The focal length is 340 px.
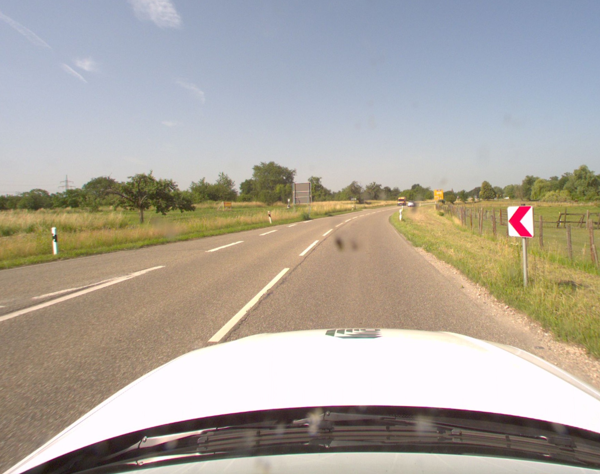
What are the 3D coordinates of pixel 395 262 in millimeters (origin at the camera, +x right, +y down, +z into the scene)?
(2473, 629, 8393)

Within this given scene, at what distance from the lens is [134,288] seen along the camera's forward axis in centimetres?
686

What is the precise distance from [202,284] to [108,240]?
1115cm

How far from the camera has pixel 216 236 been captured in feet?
61.3

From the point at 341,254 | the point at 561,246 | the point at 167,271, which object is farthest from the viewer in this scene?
the point at 561,246

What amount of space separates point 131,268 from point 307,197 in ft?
101

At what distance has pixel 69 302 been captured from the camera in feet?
20.2

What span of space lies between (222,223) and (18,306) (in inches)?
699

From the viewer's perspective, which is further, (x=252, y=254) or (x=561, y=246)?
(x=561, y=246)

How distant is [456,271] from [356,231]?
10788mm

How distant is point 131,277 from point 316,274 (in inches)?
159

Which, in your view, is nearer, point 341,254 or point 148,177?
point 341,254

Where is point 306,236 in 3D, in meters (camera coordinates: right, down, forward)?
(0.39, -0.03, 15.64)

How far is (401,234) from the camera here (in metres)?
15.5

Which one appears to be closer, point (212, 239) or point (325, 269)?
point (325, 269)

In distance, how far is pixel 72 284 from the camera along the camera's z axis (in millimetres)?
7692

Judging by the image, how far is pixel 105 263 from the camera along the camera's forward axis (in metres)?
10.5

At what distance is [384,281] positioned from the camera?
21.1 feet

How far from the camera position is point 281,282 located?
676 centimetres

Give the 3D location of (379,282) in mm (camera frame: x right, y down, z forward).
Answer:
(1543, 848, 6367)

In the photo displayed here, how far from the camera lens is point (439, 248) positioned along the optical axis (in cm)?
930

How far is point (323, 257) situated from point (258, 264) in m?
1.84

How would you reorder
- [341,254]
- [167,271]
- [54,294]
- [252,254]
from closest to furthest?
1. [54,294]
2. [167,271]
3. [341,254]
4. [252,254]
